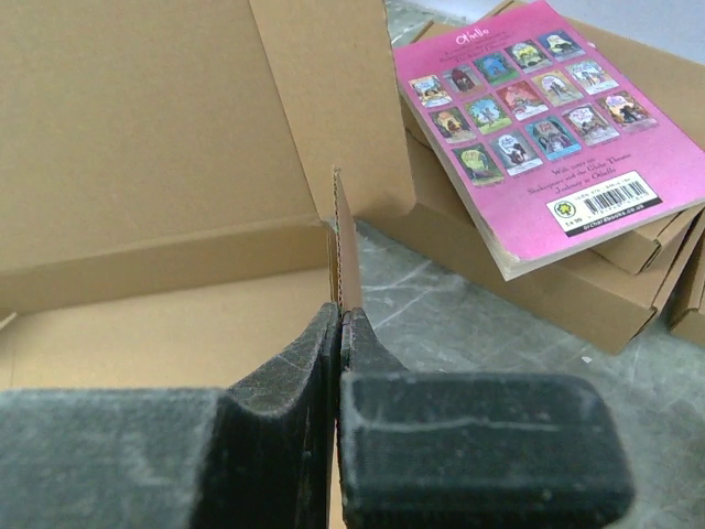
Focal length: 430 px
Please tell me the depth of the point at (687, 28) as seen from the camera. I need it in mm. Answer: 369 mm
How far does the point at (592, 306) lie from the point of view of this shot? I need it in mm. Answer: 267 mm
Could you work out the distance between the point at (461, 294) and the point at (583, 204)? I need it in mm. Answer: 119 mm
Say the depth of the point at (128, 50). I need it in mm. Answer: 182 mm
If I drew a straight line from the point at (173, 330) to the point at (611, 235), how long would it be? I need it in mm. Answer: 272 mm
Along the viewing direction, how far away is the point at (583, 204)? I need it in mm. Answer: 232 mm
